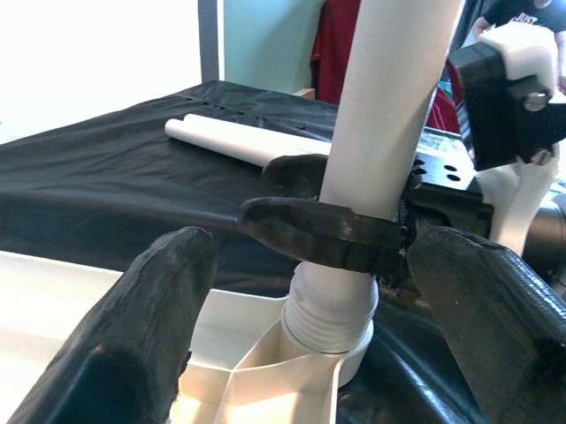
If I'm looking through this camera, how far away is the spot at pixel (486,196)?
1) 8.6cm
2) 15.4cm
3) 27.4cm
2)
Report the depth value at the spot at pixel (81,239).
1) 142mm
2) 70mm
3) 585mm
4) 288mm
4)
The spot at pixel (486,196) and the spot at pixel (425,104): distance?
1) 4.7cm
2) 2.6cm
1)
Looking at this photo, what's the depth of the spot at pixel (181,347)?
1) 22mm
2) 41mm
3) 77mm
3)
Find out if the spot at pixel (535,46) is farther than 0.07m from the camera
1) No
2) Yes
2)
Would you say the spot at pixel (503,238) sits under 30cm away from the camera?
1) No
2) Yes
2)
